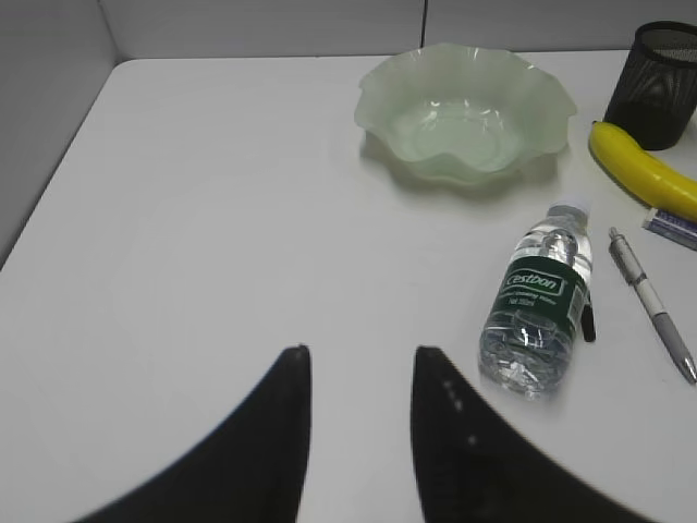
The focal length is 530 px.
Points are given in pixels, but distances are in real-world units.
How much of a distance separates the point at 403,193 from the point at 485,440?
1.457ft

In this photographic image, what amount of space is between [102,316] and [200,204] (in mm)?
137

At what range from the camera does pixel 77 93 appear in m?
0.596

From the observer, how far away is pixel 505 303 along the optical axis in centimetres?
37.2

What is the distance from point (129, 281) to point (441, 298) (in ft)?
0.846

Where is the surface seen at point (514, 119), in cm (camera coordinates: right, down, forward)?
(17.9, -13.2, 58.1)

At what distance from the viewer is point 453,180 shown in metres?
0.517

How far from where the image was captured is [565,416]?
1.199 ft

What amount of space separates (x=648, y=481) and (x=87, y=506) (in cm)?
34.6

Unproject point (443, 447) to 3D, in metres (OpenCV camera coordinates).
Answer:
(0.015, 0.033, 0.087)

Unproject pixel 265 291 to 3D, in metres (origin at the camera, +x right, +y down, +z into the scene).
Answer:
(-0.068, 0.041, 0.438)

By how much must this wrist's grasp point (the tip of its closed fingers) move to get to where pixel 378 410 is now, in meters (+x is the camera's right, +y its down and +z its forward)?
(0.018, 0.081, 0.249)

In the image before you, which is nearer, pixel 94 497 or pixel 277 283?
pixel 94 497

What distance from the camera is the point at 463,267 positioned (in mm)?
454

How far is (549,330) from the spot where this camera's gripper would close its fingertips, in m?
0.264

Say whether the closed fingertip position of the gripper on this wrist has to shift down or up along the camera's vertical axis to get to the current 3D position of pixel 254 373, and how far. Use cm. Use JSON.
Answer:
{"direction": "down", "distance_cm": 6.0}

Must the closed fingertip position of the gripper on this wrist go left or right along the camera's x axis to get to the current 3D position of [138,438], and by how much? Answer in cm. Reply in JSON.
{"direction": "left", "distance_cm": 14.2}

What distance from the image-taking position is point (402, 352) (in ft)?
1.310

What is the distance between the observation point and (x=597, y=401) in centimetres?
37.2

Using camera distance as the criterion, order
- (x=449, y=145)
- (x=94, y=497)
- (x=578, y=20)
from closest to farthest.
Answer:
(x=94, y=497)
(x=449, y=145)
(x=578, y=20)

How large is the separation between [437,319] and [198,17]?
482 millimetres

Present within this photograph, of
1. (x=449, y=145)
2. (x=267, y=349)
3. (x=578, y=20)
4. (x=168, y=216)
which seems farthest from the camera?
(x=578, y=20)

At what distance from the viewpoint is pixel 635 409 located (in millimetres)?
369

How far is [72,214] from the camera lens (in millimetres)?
500

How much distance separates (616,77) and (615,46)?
0.080 metres

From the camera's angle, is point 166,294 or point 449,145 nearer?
point 166,294

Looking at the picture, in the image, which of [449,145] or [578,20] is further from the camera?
[578,20]
